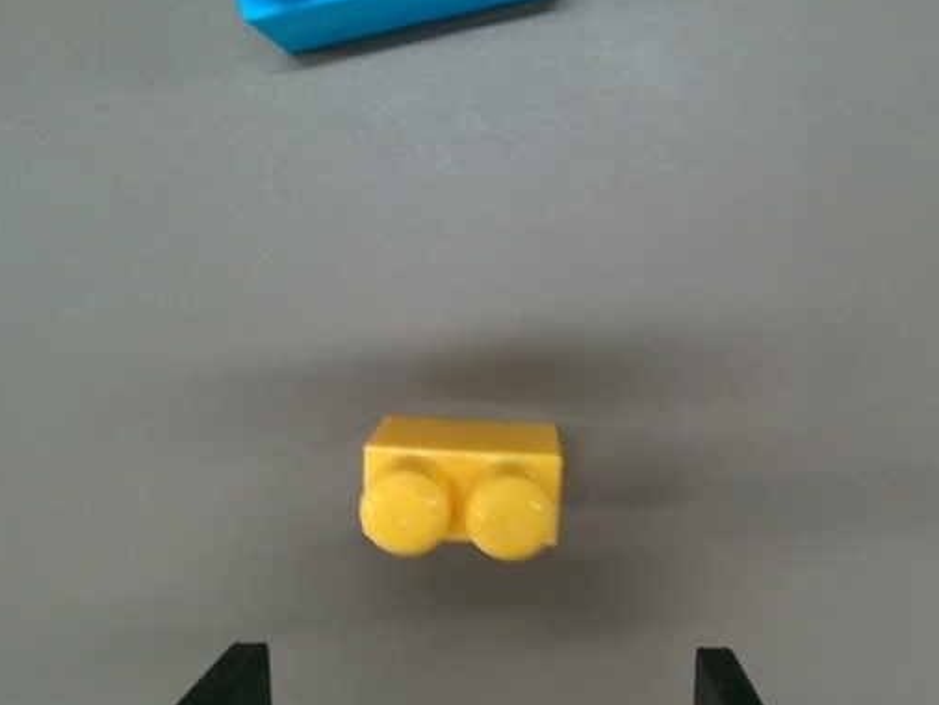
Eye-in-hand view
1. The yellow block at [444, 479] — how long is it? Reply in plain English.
The actual length of the yellow block at [444, 479] is close to 6.1 centimetres.
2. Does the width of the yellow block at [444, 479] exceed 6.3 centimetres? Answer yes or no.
no
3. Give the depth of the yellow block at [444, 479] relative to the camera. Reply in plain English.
The picture puts the yellow block at [444, 479] at a depth of 22.7 centimetres.
